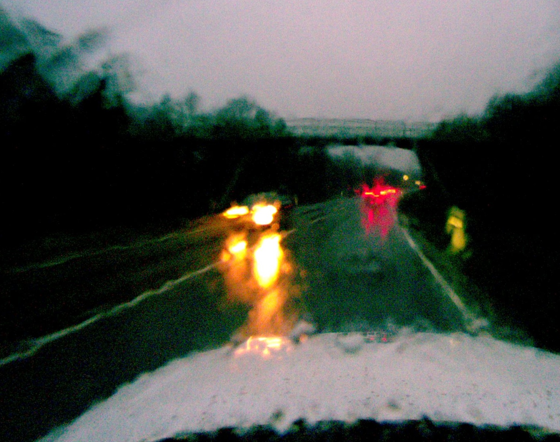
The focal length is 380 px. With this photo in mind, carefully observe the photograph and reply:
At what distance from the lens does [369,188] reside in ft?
109

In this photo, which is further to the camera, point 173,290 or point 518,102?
point 518,102

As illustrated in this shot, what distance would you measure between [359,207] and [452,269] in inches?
1053

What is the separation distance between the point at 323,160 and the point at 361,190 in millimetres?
43133

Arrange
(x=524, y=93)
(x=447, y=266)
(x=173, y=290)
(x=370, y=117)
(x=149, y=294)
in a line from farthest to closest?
1. (x=370, y=117)
2. (x=524, y=93)
3. (x=447, y=266)
4. (x=173, y=290)
5. (x=149, y=294)

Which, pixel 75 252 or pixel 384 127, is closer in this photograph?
pixel 75 252

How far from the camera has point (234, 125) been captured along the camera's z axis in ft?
99.6

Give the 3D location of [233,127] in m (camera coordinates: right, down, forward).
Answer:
(-3.46, -7.11, 30.40)

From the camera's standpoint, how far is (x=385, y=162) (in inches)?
1795

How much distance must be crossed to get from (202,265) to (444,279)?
463cm

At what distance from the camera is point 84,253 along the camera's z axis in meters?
11.3

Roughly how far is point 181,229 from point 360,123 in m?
17.3

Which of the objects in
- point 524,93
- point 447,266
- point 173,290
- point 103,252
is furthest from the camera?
point 524,93

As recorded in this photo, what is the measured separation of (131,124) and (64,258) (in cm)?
1767

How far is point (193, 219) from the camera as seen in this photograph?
69.5 ft

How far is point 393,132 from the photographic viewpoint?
29406 mm

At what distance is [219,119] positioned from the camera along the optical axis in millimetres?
27171

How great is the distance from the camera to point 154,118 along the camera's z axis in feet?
86.3

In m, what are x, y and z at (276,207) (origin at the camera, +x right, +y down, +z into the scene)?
(-0.10, -0.58, 17.12)

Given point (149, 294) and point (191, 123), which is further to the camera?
point (191, 123)

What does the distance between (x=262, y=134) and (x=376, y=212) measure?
12.4 metres

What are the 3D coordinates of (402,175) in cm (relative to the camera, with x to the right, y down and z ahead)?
(1492, -536, 4514)

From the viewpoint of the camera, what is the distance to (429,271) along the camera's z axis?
22.2 feet
